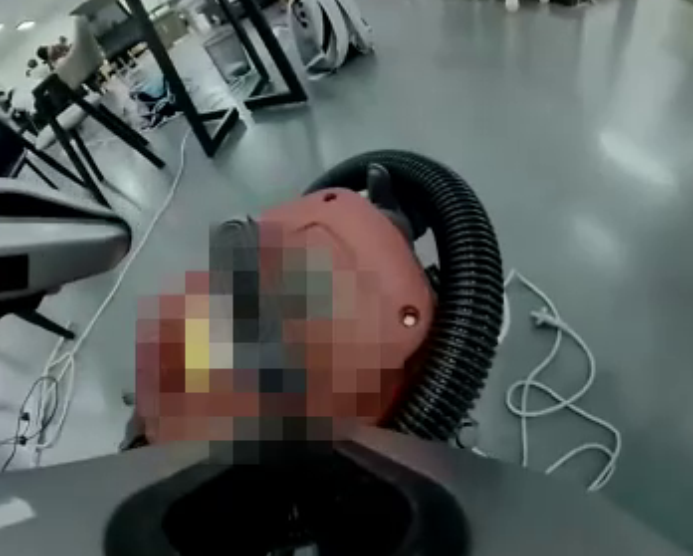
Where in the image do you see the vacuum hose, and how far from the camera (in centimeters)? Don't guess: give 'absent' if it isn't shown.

472,279, 18.4 centimetres

